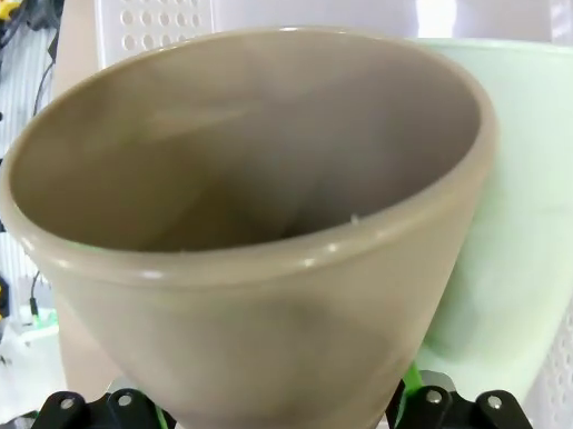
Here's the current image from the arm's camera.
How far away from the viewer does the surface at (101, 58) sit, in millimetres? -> 156 mm
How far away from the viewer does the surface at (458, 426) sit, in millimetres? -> 84 mm
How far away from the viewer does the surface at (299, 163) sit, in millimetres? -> 121 mm
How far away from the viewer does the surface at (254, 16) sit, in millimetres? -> 238 mm
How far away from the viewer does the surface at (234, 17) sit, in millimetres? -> 244 mm
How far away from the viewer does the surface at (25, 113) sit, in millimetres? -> 613 mm
